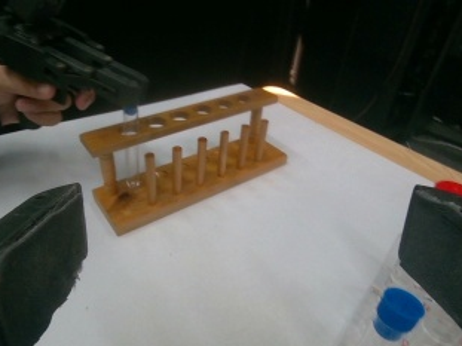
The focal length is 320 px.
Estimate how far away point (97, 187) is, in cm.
35.6
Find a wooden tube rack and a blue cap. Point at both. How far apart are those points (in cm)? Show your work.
Wooden tube rack: at (199, 174), depth ≈ 35.6 cm
Blue cap: at (400, 308), depth ≈ 13.8 cm
Offset across the image ≈ 11.0 cm
Depth offset = 35.6 − 13.8 = 21.8 cm
Total distance = √(offset across the image² + depth offset²) = √(11.0² + 21.8²) = 24.4 cm
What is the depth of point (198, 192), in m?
0.36
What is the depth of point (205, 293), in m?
0.27
